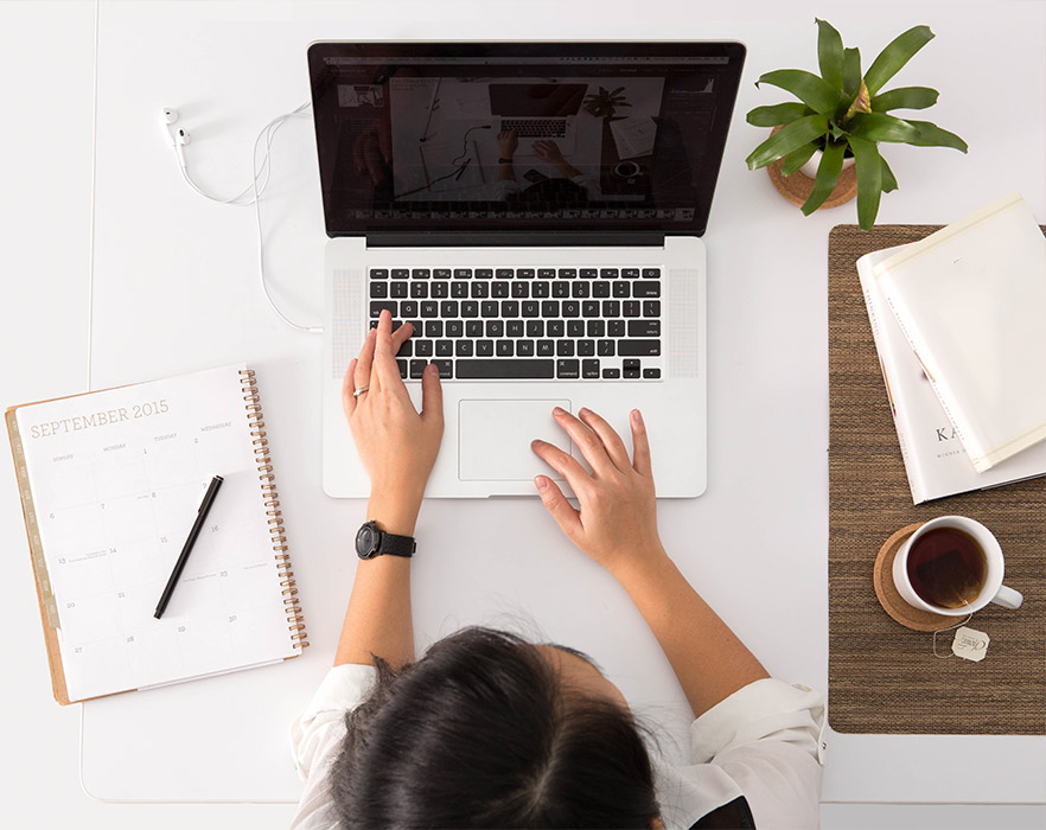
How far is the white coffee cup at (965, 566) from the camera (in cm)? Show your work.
Edges: (897, 593), (1020, 593)
Physical size across the line of sight: about 11.3 cm
Size in pixels = 1020 - 897 = 123 px
Focal length: about 810 px
Distance = focal length * physical size / size in pixels = 810 * 11.3 / 123 = 74.4 cm
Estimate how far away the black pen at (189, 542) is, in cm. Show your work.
Edges: (218, 476), (155, 619)
Physical size across the line of sight: about 15.6 cm
Size in pixels = sqrt((218 - 155)^2 + (619 - 476)^2) = 156 px
Distance = focal length * physical size / size in pixels = 810 * 15.6 / 156 = 81.0 cm
